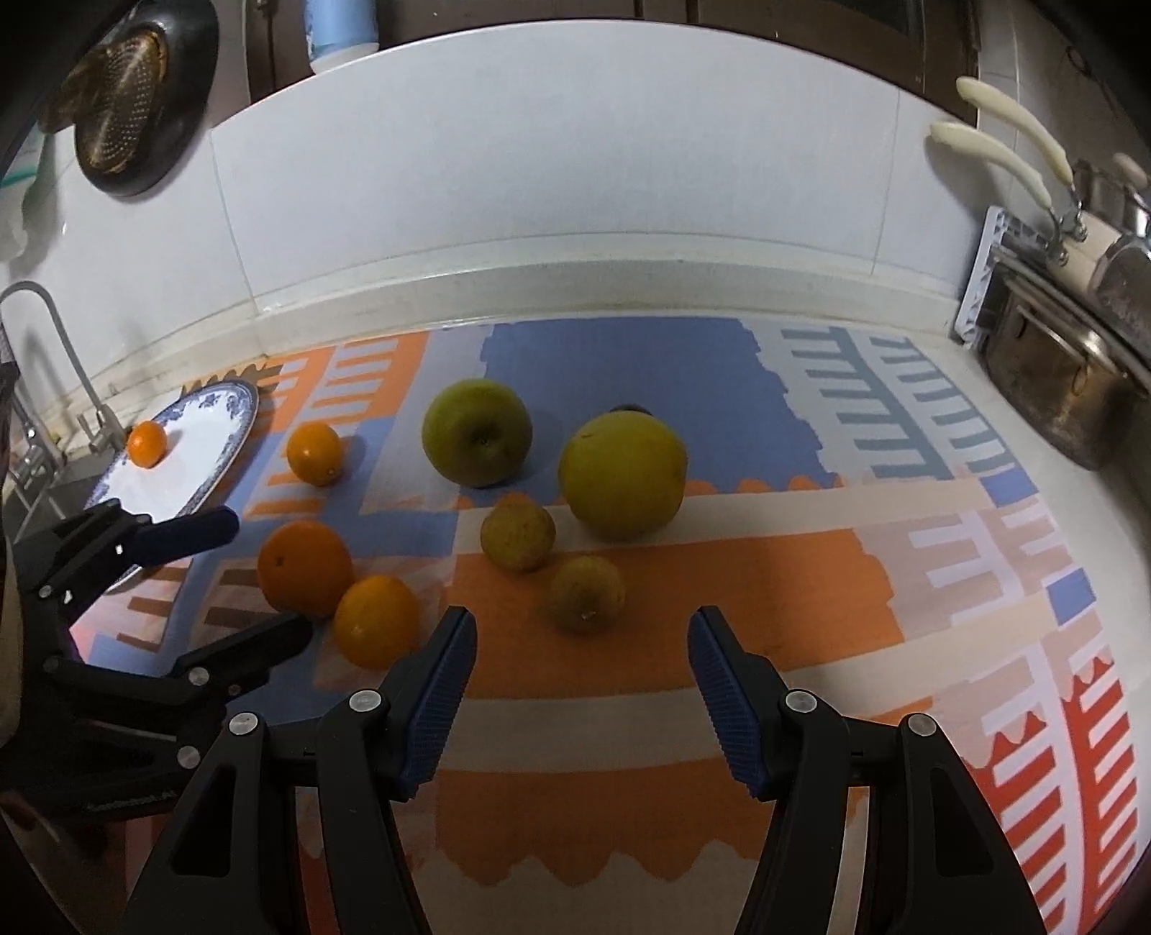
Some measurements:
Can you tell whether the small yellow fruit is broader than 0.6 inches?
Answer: Yes
